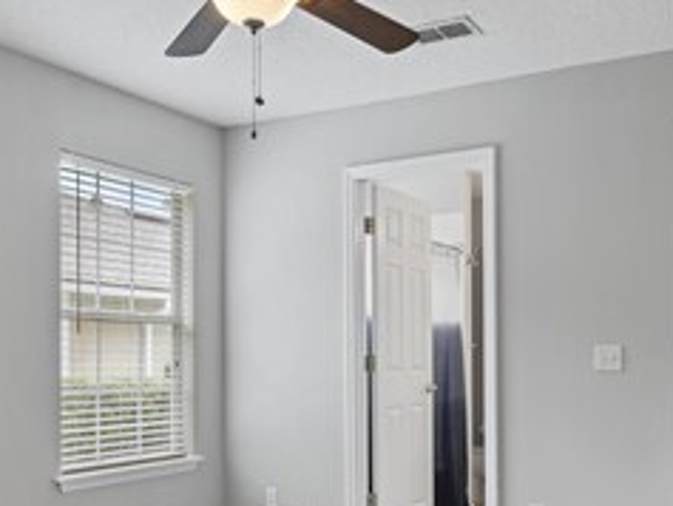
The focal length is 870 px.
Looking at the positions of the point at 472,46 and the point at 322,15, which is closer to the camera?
the point at 322,15

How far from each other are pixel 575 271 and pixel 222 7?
2.26 metres

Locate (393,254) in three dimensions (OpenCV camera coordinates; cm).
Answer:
(34, 3, 510)

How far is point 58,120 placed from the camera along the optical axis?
432 cm

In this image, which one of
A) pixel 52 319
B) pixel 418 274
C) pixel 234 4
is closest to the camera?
pixel 234 4

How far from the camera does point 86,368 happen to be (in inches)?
171

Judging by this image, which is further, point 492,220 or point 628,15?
point 492,220

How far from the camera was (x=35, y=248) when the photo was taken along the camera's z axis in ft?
13.6

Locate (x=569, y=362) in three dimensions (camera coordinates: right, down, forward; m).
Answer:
(1.11, 0.53, 4.06)

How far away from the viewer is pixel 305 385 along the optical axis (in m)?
4.85

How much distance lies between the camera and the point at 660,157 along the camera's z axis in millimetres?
3969

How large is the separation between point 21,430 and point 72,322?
1.97 feet

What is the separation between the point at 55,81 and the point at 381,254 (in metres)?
1.89

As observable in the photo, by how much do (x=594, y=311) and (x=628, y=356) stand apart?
0.27 metres

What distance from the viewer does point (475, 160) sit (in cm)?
445

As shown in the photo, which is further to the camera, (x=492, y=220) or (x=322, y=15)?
(x=492, y=220)

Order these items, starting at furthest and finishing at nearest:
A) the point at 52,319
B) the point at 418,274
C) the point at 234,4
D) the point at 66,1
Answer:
1. the point at 418,274
2. the point at 52,319
3. the point at 66,1
4. the point at 234,4

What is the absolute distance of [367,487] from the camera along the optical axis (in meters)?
4.70

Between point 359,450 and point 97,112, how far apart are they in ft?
7.23

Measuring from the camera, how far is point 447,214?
6.85m

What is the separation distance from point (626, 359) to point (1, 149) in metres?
2.97

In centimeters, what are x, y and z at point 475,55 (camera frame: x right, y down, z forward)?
(64, -87, 409)

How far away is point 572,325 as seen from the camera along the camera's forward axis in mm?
4080
